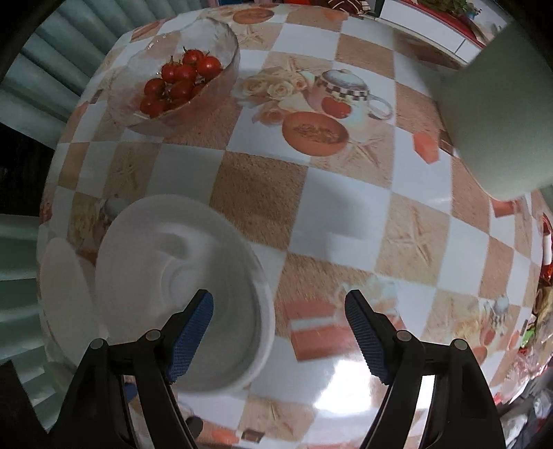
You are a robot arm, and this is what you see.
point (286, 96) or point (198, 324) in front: point (198, 324)
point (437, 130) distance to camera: 0.126 m
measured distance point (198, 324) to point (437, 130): 0.215 m
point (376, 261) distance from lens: 0.126 m
